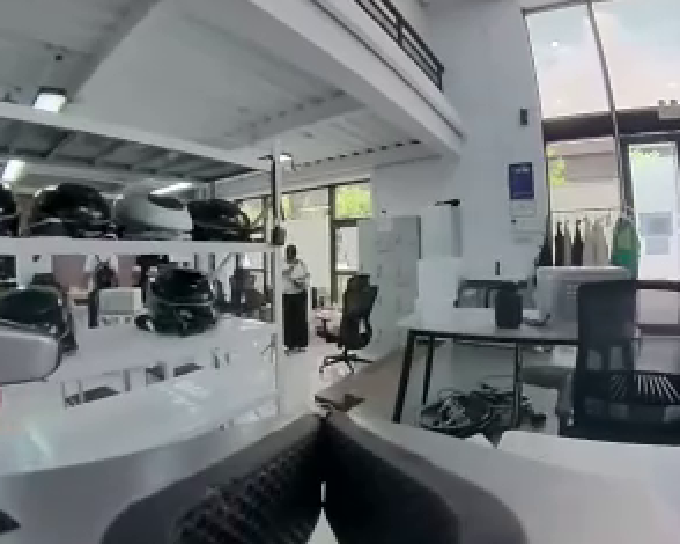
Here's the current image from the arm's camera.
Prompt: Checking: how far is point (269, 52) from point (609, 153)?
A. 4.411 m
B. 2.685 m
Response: A

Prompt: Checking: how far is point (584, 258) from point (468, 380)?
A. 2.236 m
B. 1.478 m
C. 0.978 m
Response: A

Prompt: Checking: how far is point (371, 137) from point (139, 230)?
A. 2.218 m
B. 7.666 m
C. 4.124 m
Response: C

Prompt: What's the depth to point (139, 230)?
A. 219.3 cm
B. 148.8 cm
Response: B

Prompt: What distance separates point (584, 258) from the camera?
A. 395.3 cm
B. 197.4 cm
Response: A

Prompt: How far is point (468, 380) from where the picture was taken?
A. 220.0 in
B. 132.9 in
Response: B

